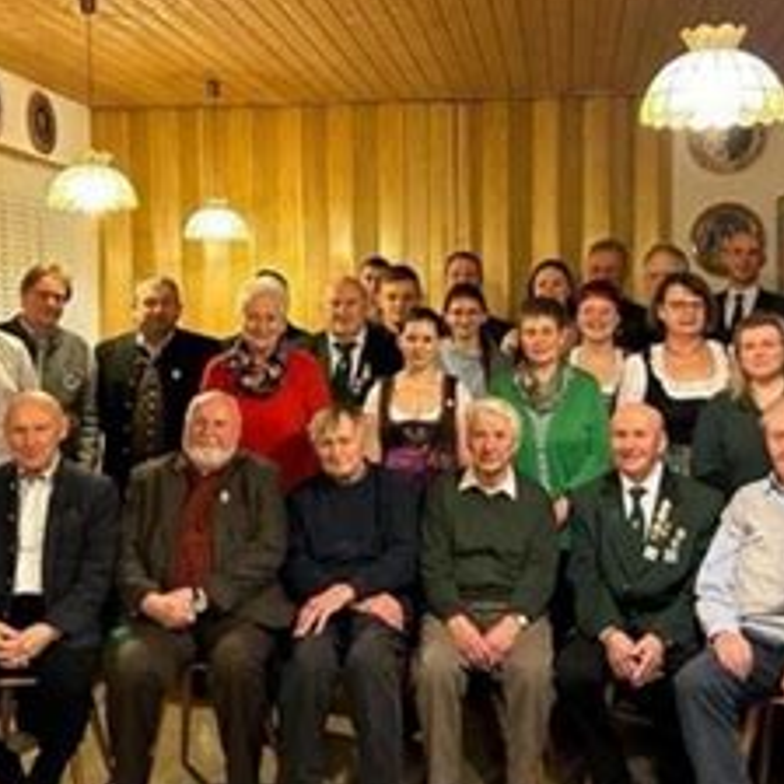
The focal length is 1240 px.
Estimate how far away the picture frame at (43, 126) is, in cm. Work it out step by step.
Opposite edges: (42, 90), (41, 154)
True span ≈ 33.0 cm
Apparent span = sqrt((42 - 41)^2 + (154 - 90)^2) = 64 px
Depth = focal length * true span / apparent span = 1240 * 33.0 / 64 = 639.4 cm
